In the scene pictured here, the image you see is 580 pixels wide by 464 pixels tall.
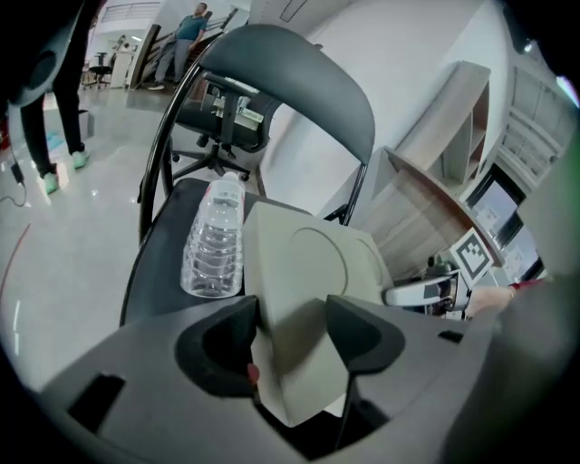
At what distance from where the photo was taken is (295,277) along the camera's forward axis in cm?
9.8

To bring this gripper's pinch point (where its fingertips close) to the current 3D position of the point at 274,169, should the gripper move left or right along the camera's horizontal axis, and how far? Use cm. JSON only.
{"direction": "left", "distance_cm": 13.7}

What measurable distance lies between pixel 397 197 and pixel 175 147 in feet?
5.02

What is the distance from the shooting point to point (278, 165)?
889mm

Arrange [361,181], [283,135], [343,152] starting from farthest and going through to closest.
1. [283,135]
2. [343,152]
3. [361,181]

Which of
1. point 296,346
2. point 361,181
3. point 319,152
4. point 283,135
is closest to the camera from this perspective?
point 296,346

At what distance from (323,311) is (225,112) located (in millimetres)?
749

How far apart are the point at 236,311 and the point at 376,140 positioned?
52.8 centimetres

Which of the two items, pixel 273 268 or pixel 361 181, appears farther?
pixel 361 181

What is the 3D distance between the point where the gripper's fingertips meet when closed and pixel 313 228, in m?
0.06

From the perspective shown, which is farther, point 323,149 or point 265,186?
point 265,186

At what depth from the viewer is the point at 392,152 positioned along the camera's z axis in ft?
1.06

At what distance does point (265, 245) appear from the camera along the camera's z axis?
0.10 metres

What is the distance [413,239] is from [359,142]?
0.31 m

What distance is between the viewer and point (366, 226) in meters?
0.45

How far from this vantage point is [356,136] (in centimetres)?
27.9

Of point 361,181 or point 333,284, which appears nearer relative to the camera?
point 333,284

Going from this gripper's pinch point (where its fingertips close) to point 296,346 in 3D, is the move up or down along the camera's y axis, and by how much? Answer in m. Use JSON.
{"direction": "down", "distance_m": 0.024}

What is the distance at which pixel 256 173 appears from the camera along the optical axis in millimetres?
1222

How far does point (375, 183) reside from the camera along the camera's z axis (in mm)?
416

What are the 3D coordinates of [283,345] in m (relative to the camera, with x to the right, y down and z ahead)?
(-0.006, 0.074, 0.072)

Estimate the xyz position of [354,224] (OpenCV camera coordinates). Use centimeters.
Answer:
(23.8, -2.3, 49.0)

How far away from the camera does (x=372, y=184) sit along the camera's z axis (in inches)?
16.56

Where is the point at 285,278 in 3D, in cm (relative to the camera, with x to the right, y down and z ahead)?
(-0.5, 3.5, 9.6)

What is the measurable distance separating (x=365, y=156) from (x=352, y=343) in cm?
39.7

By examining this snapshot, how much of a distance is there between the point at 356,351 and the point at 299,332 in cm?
4.0

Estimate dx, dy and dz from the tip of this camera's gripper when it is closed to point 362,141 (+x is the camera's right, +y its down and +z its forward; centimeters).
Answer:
(17.1, -27.9, 18.0)
